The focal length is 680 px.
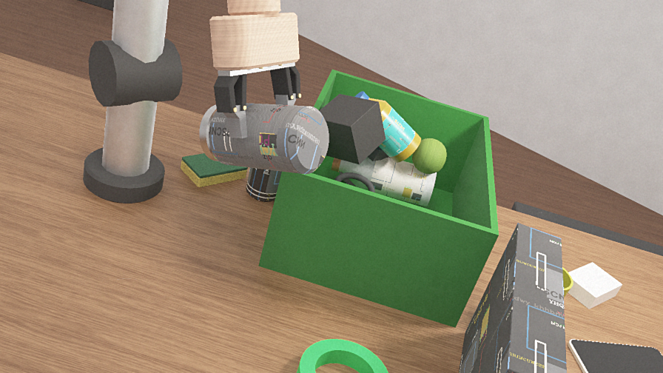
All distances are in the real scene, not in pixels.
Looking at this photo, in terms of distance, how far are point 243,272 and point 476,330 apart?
331 millimetres

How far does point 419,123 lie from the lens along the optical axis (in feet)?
4.138

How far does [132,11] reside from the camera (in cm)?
90.5

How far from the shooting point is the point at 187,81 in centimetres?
287.7

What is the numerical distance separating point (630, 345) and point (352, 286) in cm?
44.4

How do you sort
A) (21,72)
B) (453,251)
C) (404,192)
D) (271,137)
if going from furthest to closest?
(21,72), (404,192), (453,251), (271,137)

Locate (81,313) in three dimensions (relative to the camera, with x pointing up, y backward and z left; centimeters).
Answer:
(-15.5, -83.0, 30.6)

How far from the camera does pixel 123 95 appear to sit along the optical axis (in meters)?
0.939

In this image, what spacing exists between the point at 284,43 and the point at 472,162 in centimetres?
56.2

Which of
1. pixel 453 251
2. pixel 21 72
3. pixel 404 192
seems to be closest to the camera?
pixel 453 251

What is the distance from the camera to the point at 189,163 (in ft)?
3.708

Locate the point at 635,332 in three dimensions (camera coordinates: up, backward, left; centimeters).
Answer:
(-23.4, -108.7, -48.6)

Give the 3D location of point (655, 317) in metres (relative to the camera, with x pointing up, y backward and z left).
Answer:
(-0.219, -1.139, -0.543)

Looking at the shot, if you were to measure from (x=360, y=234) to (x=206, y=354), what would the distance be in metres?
0.261

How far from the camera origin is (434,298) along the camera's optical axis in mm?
966

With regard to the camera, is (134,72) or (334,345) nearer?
(334,345)

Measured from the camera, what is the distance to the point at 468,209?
43.84 inches

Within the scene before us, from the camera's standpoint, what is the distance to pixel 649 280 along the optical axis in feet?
4.053

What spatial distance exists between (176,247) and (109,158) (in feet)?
0.577

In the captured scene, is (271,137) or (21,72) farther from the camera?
(21,72)

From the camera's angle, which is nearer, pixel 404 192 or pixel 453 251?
pixel 453 251

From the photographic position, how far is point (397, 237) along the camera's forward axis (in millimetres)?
927

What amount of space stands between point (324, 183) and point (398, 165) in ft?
0.963
